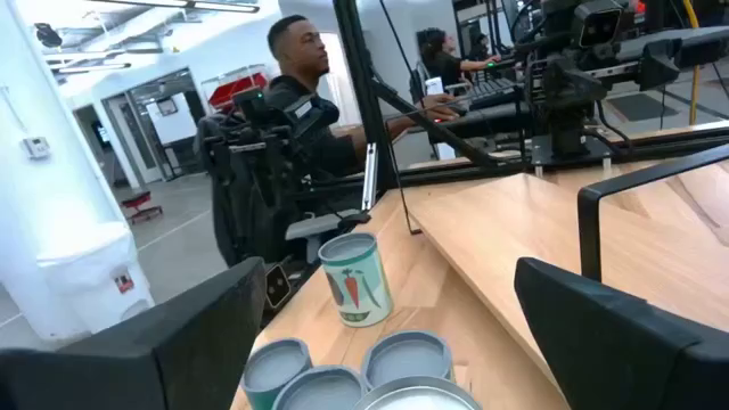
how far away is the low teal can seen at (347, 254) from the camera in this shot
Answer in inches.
Estimated at 15.4 inches.
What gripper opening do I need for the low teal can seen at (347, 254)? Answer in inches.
Looks like 2.2 inches.
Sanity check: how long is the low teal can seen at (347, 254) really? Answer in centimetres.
Around 10.0 centimetres, longest side.
